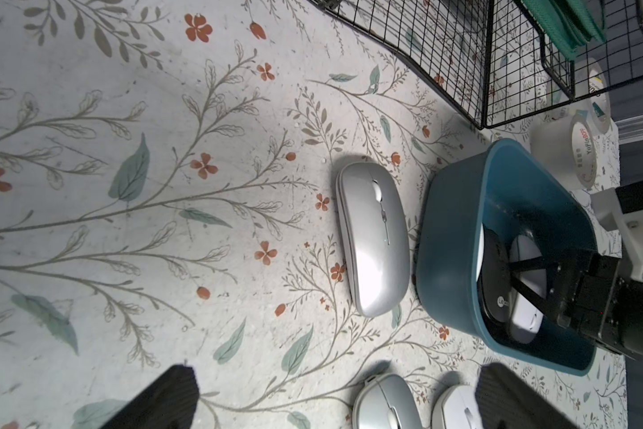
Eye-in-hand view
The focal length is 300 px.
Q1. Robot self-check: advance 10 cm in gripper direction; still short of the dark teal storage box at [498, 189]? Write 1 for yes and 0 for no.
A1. 1

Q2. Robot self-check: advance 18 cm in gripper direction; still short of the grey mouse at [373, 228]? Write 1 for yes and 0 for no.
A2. 0

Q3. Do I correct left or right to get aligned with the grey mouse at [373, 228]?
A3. right

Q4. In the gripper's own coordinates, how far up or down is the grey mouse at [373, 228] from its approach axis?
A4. down 2.1 cm

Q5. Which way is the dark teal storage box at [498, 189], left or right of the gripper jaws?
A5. right

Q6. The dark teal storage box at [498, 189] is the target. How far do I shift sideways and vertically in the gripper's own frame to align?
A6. right 17.9 cm, down 4.0 cm

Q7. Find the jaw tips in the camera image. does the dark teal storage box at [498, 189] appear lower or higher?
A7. higher

